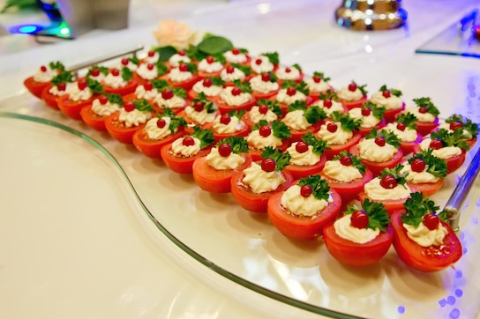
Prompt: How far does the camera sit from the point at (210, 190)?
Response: About 57.9 cm.

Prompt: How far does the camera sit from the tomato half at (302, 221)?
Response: About 51.2 cm.

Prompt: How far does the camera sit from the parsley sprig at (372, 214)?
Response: About 50.0 cm.

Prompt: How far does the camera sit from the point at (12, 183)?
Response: About 62.5 cm.

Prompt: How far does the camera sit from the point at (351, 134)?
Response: About 63.7 cm.

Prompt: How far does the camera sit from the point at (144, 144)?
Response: About 63.5 cm.

